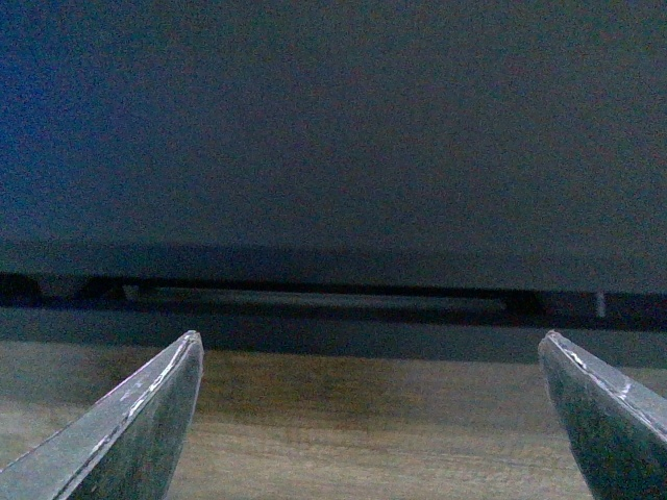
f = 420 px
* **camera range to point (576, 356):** 3.5 in
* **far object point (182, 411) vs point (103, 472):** point (182, 411)
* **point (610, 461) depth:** 3.1 in
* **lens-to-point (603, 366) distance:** 3.4 in
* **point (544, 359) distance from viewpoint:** 4.0 in
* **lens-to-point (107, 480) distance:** 2.6 in
